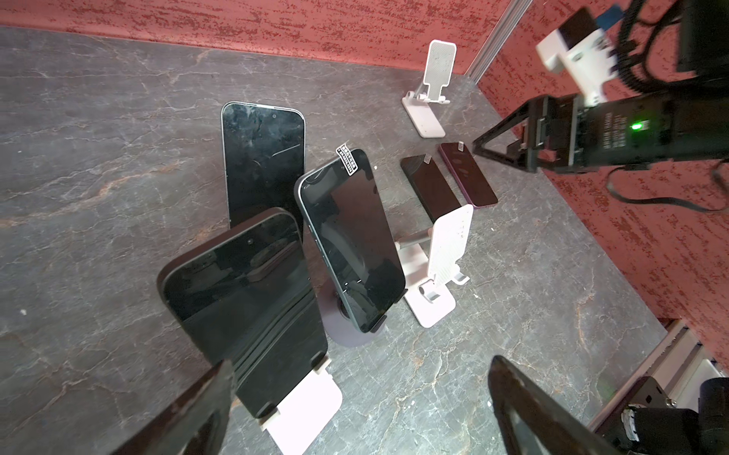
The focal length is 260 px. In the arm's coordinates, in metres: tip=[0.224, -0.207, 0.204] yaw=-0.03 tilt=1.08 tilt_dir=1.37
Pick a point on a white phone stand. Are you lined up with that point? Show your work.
White phone stand: at (429, 270)
Where the gripper would land if lowered straight down: (297, 395)
Error right in the picture ≈ 0.122 m
Error up in the picture ≈ 0.108 m
Picture right, in the arm's axes = (cos(yaw), sin(yaw)) = (cos(-0.03), sin(-0.03)) = (1.000, -0.030)
Picture up, in the arm's axes = (-sin(yaw), cos(yaw)) = (0.030, 1.000)
Move = error right · picture right + error up · picture up = 0.122 · (1.000, -0.030) + 0.108 · (0.030, 1.000) = (0.125, 0.104) m
New position = tip + move = (0.224, -0.207) + (0.125, 0.104) = (0.349, -0.103) m
Length of the move = √(0.125² + 0.104²) = 0.163 m
Lined up (within 0.02 m)? 0.163 ≥ 0.02, so no
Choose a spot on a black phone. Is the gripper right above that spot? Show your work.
Black phone: at (439, 201)
Where the gripper would land if lowered straight down: (297, 395)
Error right in the picture ≈ 0.203 m
Error up in the picture ≈ 0.265 m
Picture right, in the arm's axes = (cos(yaw), sin(yaw)) = (cos(-0.03), sin(-0.03)) = (1.000, -0.030)
Picture up, in the arm's axes = (-sin(yaw), cos(yaw)) = (0.030, 1.000)
Move = error right · picture right + error up · picture up = 0.203 · (1.000, -0.030) + 0.265 · (0.030, 1.000) = (0.211, 0.259) m
New position = tip + move = (0.224, -0.207) + (0.211, 0.259) = (0.435, 0.052) m
Length of the move = √(0.211² + 0.259²) = 0.334 m
Lined up (within 0.02 m)? 0.334 ≥ 0.02, so no
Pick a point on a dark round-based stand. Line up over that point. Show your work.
Dark round-based stand: at (340, 327)
Where the gripper would land if lowered straight down: (297, 395)
Error right in the picture ≈ 0.041 m
Error up in the picture ≈ 0.062 m
Picture right, in the arm's axes = (cos(yaw), sin(yaw)) = (cos(-0.03), sin(-0.03)) = (1.000, -0.030)
Picture up, in the arm's axes = (-sin(yaw), cos(yaw)) = (0.030, 1.000)
Move = error right · picture right + error up · picture up = 0.041 · (1.000, -0.030) + 0.062 · (0.030, 1.000) = (0.043, 0.061) m
New position = tip + move = (0.224, -0.207) + (0.043, 0.061) = (0.267, -0.146) m
Length of the move = √(0.043² + 0.061²) = 0.075 m
Lined up before moving (within 0.02 m)? 0.075 ≥ 0.02, so no
